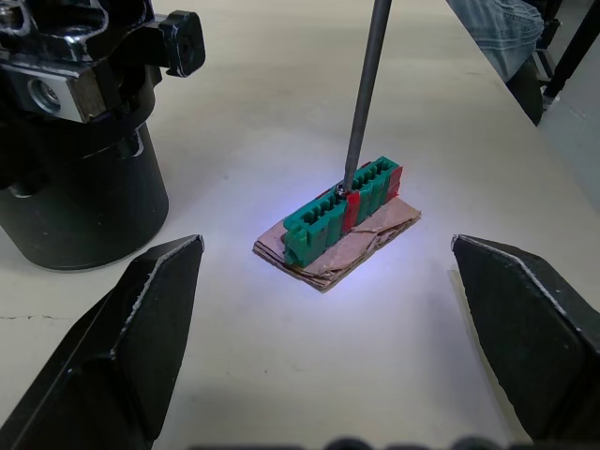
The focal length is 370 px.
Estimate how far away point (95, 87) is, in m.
0.068
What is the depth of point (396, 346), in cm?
9.5
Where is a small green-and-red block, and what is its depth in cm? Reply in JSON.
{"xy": [317, 225], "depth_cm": 10.4}
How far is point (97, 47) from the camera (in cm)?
6.7
